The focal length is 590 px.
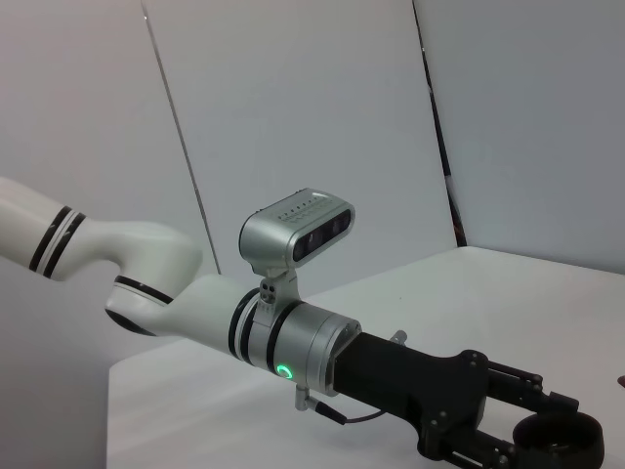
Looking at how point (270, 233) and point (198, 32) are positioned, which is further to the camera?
point (198, 32)

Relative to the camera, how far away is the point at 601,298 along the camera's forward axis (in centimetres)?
65.2

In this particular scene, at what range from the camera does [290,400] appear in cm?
57.9

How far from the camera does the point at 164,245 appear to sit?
19.06 inches

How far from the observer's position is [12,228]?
1.533ft

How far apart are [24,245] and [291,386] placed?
287mm

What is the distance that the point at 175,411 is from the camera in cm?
61.5

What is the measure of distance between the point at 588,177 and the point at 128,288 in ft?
1.788

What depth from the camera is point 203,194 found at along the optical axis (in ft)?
2.758

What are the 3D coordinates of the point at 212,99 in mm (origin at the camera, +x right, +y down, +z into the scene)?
(-148, -190, 824)

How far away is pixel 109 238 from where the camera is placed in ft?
1.588

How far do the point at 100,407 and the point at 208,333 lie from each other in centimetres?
45.9

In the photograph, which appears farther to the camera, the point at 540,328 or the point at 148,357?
the point at 148,357

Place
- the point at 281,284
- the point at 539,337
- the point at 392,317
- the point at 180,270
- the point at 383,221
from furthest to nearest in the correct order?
the point at 383,221 → the point at 392,317 → the point at 539,337 → the point at 180,270 → the point at 281,284

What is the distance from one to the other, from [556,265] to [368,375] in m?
0.499

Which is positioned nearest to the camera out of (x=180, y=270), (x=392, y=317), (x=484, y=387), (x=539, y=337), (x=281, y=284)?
(x=484, y=387)

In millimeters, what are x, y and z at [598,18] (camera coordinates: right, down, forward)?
(295, -231, 631)

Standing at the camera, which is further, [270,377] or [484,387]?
[270,377]

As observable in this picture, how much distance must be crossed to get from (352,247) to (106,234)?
1.656 ft

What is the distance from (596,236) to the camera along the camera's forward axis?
735mm

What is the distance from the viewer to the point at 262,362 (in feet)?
1.415

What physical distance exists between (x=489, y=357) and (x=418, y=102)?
0.493m

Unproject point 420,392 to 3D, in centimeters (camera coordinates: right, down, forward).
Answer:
(6.3, 9.7, 36.9)
